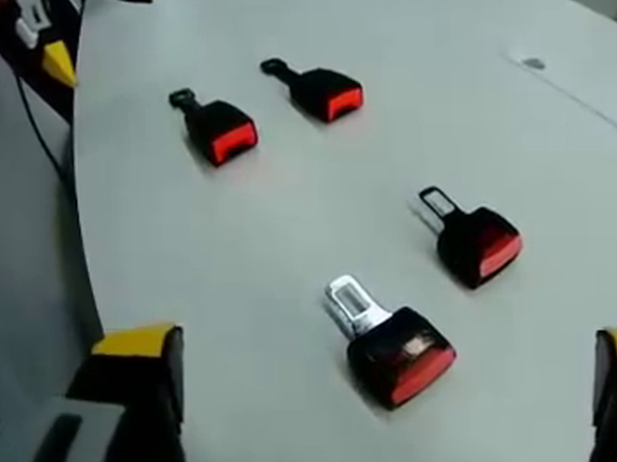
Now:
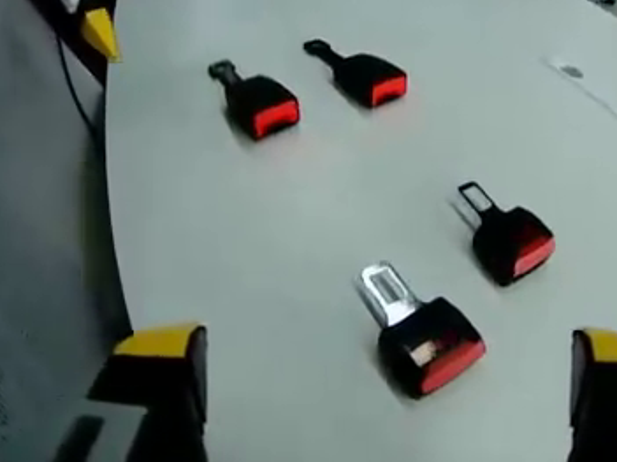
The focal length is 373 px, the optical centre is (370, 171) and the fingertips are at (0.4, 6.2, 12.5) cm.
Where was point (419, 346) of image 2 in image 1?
[388, 356]
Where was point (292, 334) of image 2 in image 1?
[263, 352]
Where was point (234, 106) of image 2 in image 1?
[194, 133]
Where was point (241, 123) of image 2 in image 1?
[202, 150]
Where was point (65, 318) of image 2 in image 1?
[52, 352]
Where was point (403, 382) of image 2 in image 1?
[375, 393]
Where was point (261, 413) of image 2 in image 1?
[241, 425]
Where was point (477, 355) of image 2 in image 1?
[447, 362]
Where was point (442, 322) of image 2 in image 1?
[408, 331]
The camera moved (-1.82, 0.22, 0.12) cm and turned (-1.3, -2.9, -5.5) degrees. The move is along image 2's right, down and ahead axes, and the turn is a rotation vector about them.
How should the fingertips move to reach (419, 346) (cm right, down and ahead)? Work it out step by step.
Same point in image 1: (388, 356)
Lens distortion: too large to triangulate
Depth ≈ 18.2 cm
Right of the camera ≈ 2.6 cm
Down from the camera ≈ 9.3 cm
Offset = (right, down, depth) − fingertips = (2.6, 9.3, 18.2) − (0.4, 6.2, 12.5) = (2.2, 3.1, 5.7) cm
Would the fingertips close on that exact spot? no
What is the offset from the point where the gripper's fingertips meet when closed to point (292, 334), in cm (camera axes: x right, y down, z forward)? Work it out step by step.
Same point in image 1: (263, 352)
Lens distortion: too large to triangulate
Depth ≈ 20.5 cm
Right of the camera ≈ -4.7 cm
Down from the camera ≈ 9.8 cm
Offset = (right, down, depth) − fingertips = (-4.7, 9.8, 20.5) − (0.4, 6.2, 12.5) = (-5.1, 3.6, 8.0) cm
Would the fingertips close on that exact spot? no
